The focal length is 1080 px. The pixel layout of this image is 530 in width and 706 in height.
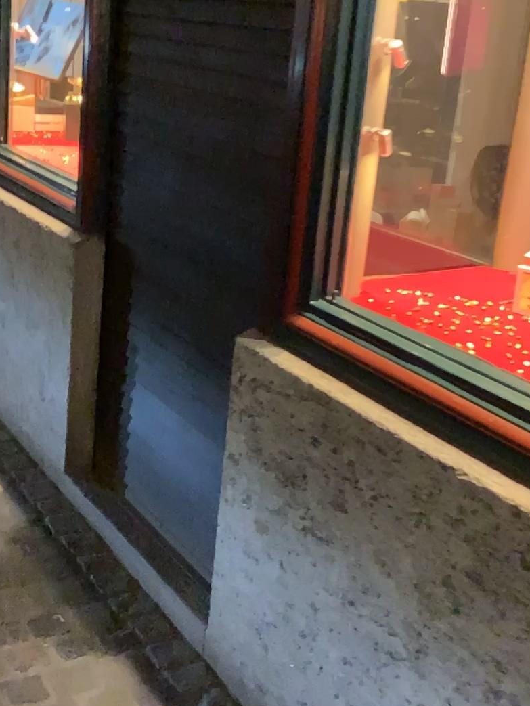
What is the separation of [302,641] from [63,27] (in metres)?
2.38

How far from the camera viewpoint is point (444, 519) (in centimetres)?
164

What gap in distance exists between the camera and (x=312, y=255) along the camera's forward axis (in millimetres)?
2046

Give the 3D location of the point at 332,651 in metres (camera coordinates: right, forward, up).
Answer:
(0.12, 1.94, -0.53)

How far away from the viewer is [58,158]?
11.8 feet

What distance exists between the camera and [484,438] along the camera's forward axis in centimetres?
160

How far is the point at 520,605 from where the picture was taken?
1504mm

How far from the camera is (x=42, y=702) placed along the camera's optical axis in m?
2.20

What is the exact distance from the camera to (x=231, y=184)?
2.33m

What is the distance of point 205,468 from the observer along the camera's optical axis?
2495mm

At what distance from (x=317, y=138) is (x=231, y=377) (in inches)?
20.3

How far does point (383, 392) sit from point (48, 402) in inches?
64.4

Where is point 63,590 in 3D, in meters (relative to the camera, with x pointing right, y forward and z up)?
(-0.48, 2.60, -0.57)

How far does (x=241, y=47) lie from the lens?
226 cm

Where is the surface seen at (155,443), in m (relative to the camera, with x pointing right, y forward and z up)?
(-0.27, 2.69, -0.22)
